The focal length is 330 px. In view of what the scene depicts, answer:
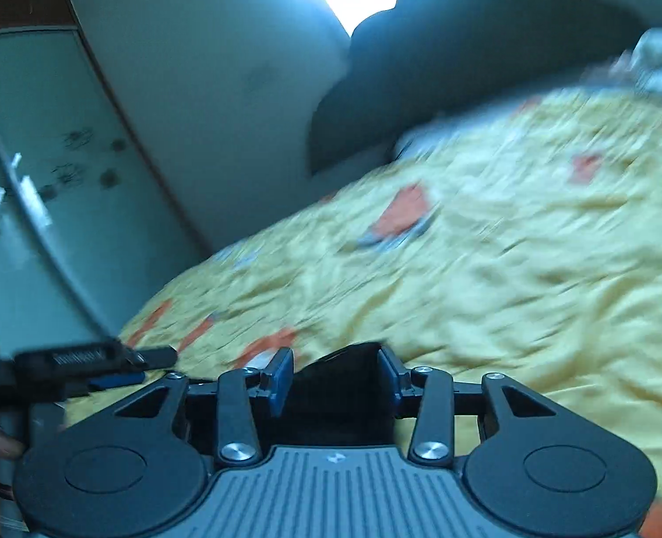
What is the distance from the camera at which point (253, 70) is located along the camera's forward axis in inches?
49.27

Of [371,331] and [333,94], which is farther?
[333,94]

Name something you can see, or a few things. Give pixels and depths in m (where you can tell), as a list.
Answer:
- quilt (515,268): 0.229 m
- pants (339,378)

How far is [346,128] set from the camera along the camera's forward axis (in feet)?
4.288

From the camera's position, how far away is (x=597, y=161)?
10.94 inches

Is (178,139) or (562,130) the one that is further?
(178,139)

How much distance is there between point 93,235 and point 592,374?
147.2 centimetres

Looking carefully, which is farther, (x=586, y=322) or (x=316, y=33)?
(x=316, y=33)

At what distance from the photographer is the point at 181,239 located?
1584 mm

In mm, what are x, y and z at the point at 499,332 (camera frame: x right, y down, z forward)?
(109, 40, 191)

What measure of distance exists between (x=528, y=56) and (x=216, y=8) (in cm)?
140.0

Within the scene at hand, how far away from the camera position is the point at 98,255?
42.67 inches

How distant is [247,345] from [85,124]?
156.0 cm

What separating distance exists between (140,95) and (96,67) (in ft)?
1.375

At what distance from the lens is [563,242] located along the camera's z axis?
218mm

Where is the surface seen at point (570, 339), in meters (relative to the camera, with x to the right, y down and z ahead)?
(0.139, 0.040, 0.152)

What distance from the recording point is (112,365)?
17.2 centimetres

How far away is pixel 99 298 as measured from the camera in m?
1.025
